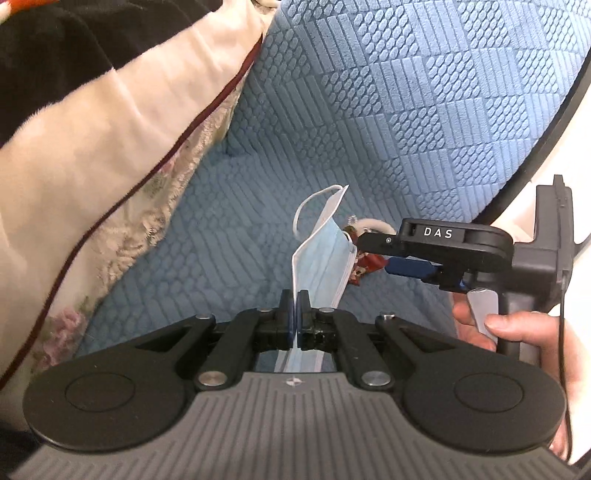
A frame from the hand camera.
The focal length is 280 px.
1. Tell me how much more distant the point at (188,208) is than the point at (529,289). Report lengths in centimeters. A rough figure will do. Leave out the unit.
12
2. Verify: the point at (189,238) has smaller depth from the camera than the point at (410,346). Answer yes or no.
No.
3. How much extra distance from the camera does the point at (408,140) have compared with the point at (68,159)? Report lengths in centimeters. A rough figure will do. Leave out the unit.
21
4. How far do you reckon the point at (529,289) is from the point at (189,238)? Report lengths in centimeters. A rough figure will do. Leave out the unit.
28
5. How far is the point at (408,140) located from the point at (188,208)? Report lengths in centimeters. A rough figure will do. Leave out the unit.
26
